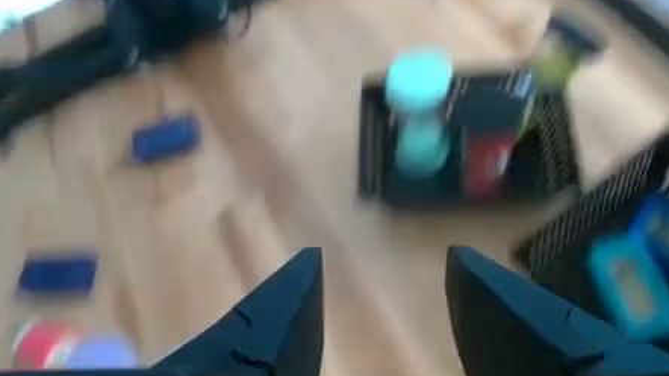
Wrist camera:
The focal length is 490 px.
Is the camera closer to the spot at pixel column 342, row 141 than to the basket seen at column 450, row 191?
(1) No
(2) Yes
(1) No
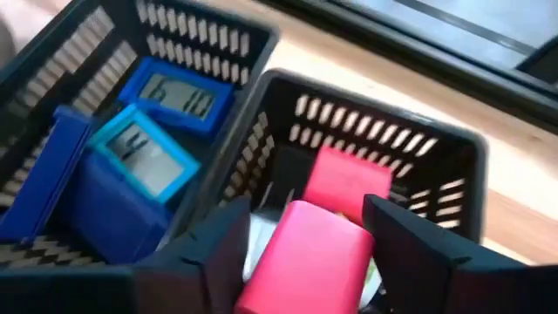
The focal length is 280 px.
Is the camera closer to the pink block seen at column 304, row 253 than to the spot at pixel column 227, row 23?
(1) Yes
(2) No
(1) Yes
